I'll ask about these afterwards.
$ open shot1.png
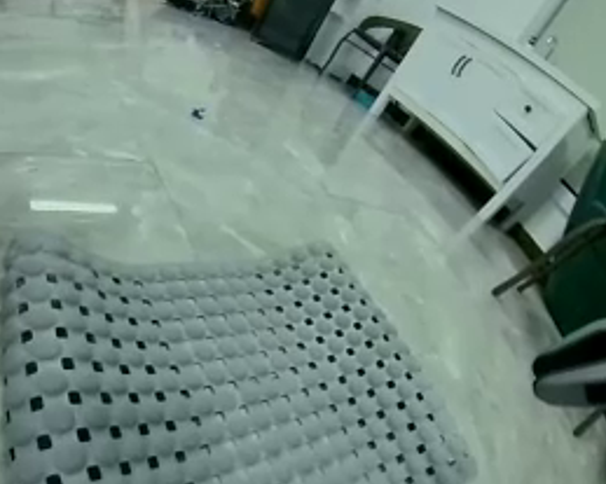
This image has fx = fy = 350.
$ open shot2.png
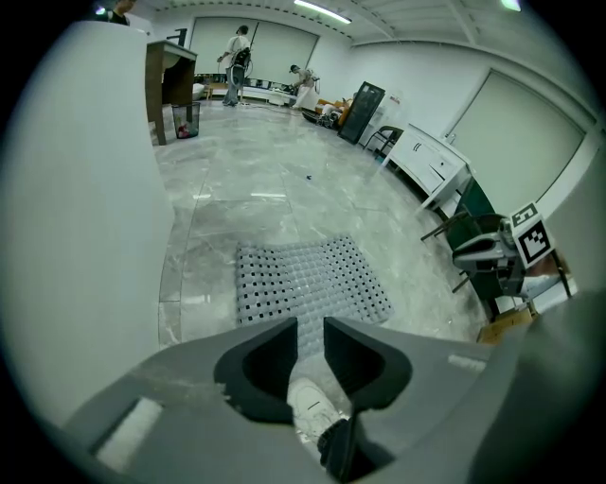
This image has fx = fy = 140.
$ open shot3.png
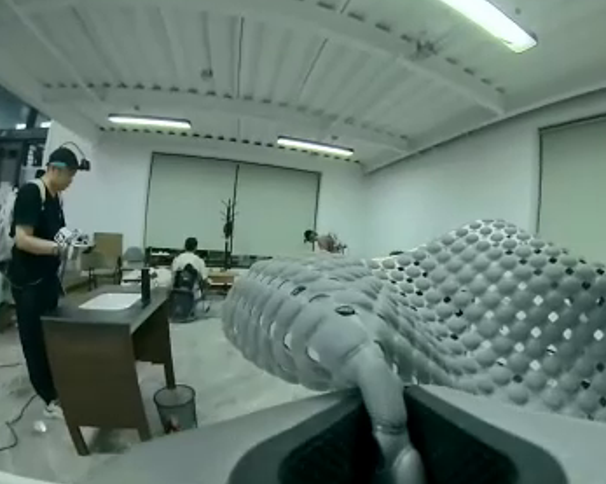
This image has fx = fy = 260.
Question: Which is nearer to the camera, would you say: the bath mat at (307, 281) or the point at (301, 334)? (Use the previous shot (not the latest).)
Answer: The point at (301, 334), I think.

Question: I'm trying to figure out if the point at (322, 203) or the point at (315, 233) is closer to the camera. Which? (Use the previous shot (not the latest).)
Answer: the point at (315, 233)

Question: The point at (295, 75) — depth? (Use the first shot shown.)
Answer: 205.0 centimetres or so.

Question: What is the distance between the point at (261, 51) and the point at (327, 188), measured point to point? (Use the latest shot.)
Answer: Roughly 286.9 centimetres.

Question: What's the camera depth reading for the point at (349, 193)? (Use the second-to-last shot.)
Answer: That's 89.5 centimetres.

